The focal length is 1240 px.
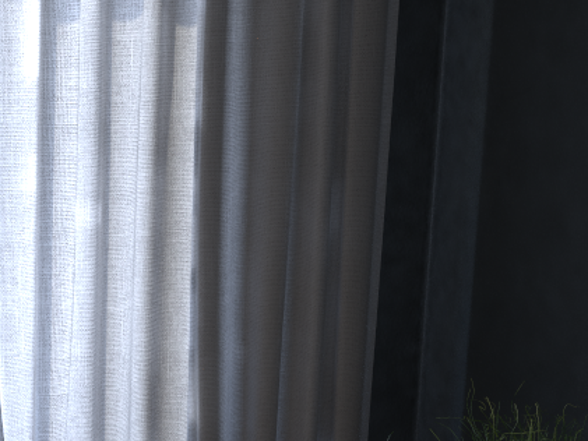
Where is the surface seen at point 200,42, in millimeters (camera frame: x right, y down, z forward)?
(-198, -375, 2611)

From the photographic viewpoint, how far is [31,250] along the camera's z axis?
8.22ft

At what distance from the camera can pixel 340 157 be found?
2.82 meters

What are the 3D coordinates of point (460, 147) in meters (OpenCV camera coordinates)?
(0.40, -0.18, 3.04)

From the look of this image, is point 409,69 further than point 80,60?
Yes

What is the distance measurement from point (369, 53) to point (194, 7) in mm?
430

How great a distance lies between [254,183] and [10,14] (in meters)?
0.65

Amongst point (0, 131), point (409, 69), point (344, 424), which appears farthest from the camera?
point (409, 69)

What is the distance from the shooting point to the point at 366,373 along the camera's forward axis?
2.94 metres

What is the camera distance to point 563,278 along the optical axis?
8.91 feet

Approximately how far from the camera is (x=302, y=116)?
274 centimetres

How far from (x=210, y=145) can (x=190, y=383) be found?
534 mm

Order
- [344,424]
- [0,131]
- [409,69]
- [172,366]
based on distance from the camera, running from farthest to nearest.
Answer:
[409,69] > [344,424] > [172,366] > [0,131]

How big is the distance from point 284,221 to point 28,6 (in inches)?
28.3

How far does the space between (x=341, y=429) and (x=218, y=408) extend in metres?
0.33

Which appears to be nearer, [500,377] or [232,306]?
[232,306]

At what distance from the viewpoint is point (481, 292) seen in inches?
117

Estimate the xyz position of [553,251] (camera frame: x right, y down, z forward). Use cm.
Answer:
(56, 7, 274)

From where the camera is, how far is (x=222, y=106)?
8.56 ft

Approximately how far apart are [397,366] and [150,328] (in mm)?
793

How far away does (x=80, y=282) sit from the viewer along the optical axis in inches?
101

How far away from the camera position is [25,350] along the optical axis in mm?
2531

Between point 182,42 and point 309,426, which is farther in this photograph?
point 309,426
